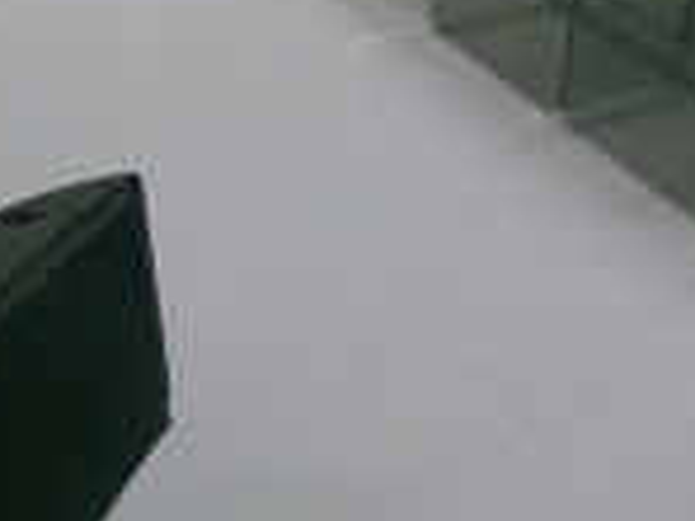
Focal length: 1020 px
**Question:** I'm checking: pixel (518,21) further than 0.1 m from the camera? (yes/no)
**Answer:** Yes

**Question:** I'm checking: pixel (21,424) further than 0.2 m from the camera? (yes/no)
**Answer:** No

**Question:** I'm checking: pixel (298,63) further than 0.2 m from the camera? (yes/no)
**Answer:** Yes

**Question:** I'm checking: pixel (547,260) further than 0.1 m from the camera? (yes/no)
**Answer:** Yes

